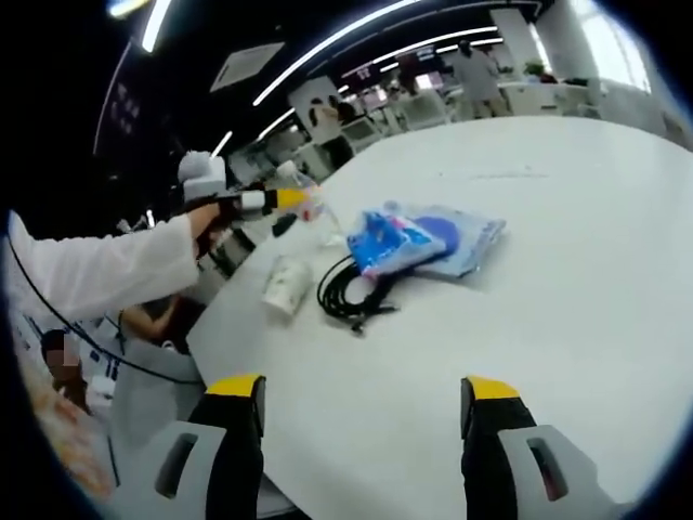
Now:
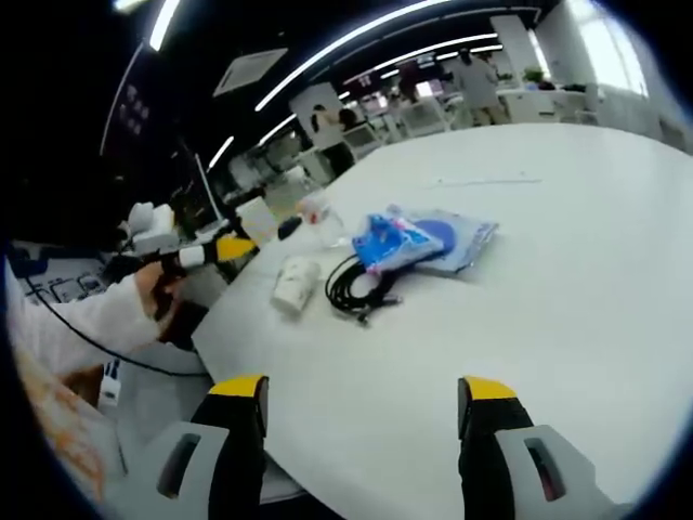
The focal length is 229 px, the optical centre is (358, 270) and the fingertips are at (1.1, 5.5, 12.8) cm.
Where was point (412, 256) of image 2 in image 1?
[412, 258]
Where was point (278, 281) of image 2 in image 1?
[269, 283]
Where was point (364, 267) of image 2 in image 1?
[359, 269]
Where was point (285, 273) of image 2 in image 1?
[276, 275]
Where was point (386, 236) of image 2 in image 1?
[382, 235]
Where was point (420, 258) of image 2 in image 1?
[420, 261]
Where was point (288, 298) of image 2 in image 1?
[278, 303]
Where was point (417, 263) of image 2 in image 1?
[417, 266]
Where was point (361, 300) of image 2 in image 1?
[356, 307]
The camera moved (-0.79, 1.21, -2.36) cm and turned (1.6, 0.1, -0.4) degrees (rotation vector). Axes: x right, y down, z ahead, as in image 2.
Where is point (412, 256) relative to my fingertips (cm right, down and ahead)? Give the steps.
Same point in image 1: (412, 258)
Lens distortion: small
Without the rotation = (412, 258) rotated by (-1.6, -0.1, 0.4) degrees = (412, 265)
Disparity in y = 265 - 256 = 9 px, too small to triangulate
Depth by eye: about 28.1 cm
Right of the camera: about 6.9 cm
Down from the camera: about -1.8 cm
Offset = (right, down, depth) - fingertips = (6.9, -1.8, 28.1) - (1.1, 5.5, 12.8) = (5.8, -7.3, 15.3) cm
Would closing now pinch that exact spot? no
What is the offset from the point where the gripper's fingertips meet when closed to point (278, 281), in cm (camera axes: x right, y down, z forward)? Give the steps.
Same point in image 1: (269, 283)
Lens distortion: too large to triangulate
Depth by eye: about 35.0 cm
Right of the camera: about -12.6 cm
Down from the camera: about 1.6 cm
Offset = (right, down, depth) - fingertips = (-12.6, 1.6, 35.0) - (1.1, 5.5, 12.8) = (-13.7, -3.9, 22.2) cm
Would closing now pinch that exact spot? no
